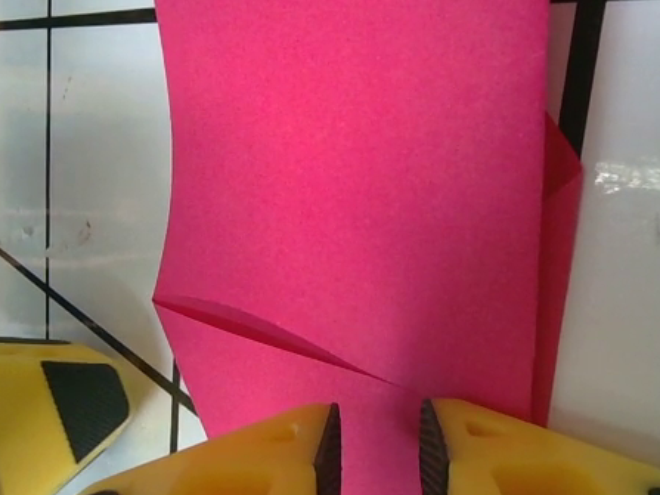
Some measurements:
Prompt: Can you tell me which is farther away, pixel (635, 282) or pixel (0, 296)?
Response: pixel (0, 296)

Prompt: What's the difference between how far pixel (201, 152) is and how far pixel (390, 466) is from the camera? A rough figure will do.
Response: approximately 31 mm

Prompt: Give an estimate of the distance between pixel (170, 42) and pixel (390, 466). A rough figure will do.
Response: approximately 106 mm

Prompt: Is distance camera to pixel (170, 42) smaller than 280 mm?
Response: yes

